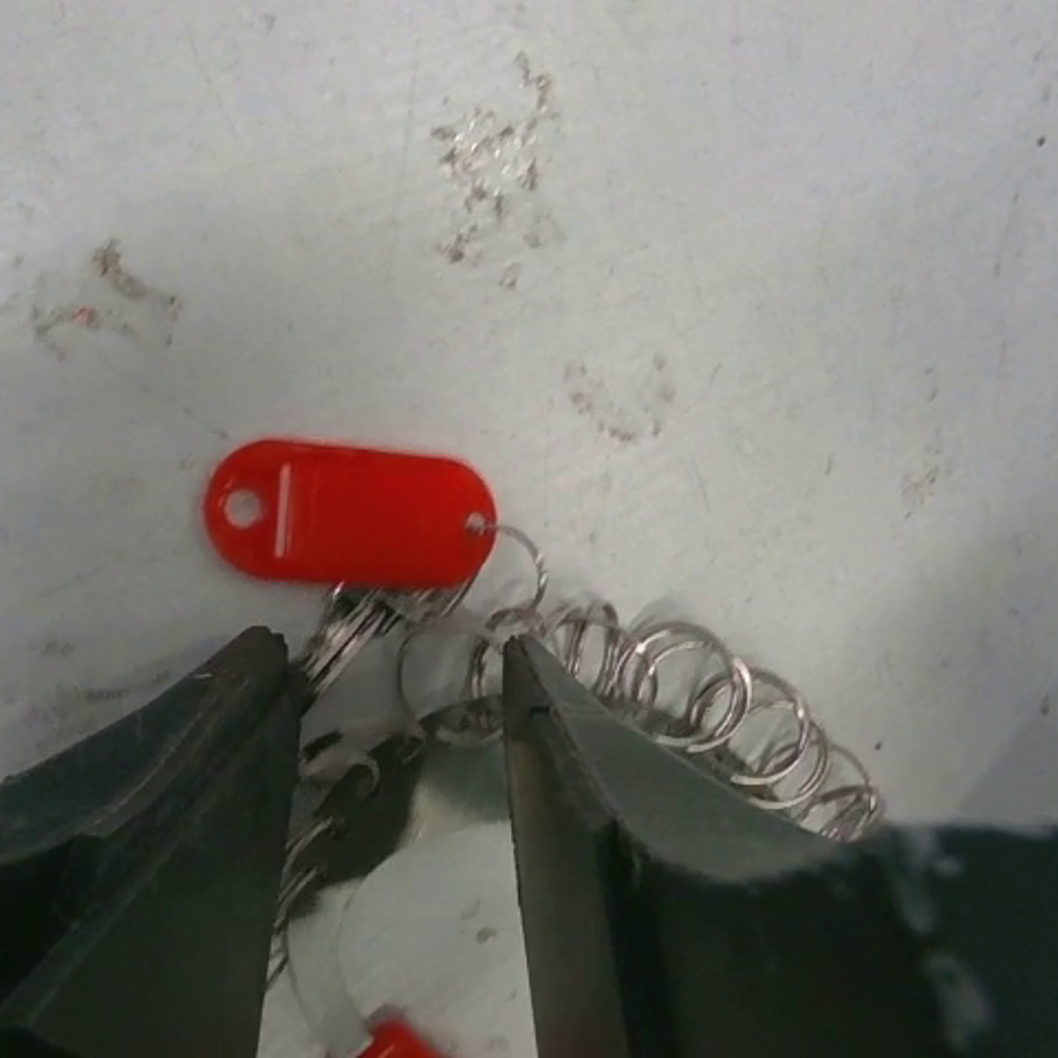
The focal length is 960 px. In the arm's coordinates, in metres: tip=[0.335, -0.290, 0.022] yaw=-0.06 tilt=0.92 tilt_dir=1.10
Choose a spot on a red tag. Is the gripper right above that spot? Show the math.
Red tag: pixel (322, 512)
Going straight down, the gripper lands at: (363, 637)
Gap right in the picture ≈ -0.009 m
Gap up in the picture ≈ 0.020 m
Picture right, in the arm's axes = (cos(yaw), sin(yaw)) = (cos(-0.06), sin(-0.06)) = (0.998, -0.060)
Picture up, in the arm's axes = (-sin(yaw), cos(yaw)) = (0.060, 0.998)
Move = gap right · picture right + gap up · picture up = -0.009 · (0.998, -0.060) + 0.020 · (0.060, 0.998) = (-0.008, 0.021) m
Goal = tip + move = (0.335, -0.290) + (-0.008, 0.021) = (0.327, -0.269) m
Length of the move = √((-0.008)² + 0.021²) = 0.022 m
Lined up (within 0.02 m)? 0.022 ≥ 0.02, so no
